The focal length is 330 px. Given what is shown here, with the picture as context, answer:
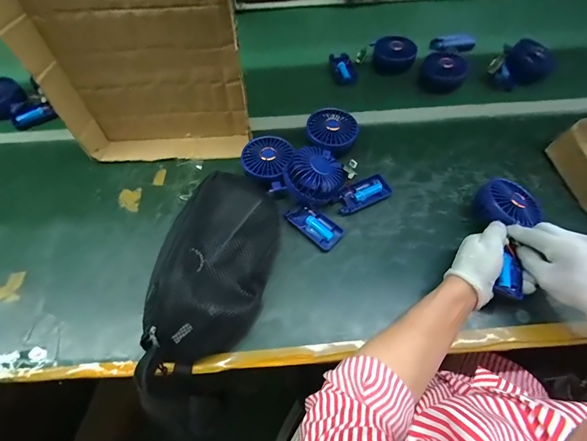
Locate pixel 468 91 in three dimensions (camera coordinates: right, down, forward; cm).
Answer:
(37.3, -27.3, 70.1)

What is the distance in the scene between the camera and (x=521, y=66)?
709 millimetres

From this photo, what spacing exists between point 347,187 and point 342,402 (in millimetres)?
308

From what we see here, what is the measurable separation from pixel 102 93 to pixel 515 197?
25.66 inches

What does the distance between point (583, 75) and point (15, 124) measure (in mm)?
1282

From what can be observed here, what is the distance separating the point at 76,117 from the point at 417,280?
58.4 centimetres

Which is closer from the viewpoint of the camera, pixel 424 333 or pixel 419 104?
pixel 424 333

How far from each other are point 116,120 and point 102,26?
0.158m

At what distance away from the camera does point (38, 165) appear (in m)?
0.569

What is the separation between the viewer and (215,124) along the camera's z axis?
587 millimetres

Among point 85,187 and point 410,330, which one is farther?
point 85,187

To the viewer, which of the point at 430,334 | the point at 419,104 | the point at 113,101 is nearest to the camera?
the point at 430,334

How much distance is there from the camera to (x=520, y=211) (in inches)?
18.84

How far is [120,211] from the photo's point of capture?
535 mm

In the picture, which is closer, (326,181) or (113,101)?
(326,181)

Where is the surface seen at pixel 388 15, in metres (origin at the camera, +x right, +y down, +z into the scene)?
(0.305, -0.658, 1.061)

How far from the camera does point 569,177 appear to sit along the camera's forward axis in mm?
512

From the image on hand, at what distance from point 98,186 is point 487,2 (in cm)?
122.4

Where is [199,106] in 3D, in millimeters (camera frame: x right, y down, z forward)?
(-158, -192, 556)

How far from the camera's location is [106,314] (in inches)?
18.05

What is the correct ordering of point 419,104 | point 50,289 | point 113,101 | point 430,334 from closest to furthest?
point 430,334 < point 50,289 < point 113,101 < point 419,104

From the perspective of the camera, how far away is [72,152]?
589mm

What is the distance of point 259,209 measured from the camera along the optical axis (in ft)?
1.532
